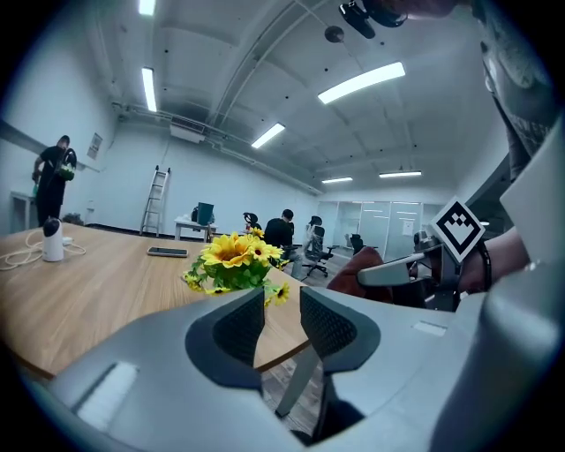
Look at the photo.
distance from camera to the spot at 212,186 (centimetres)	376
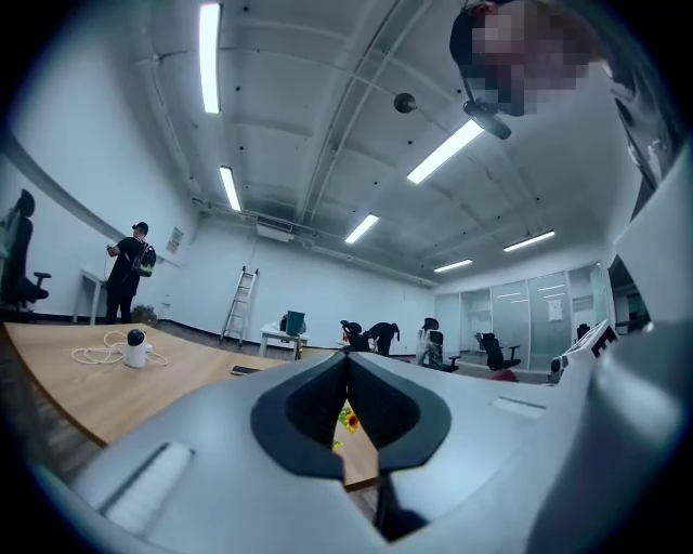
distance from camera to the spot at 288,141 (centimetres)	212
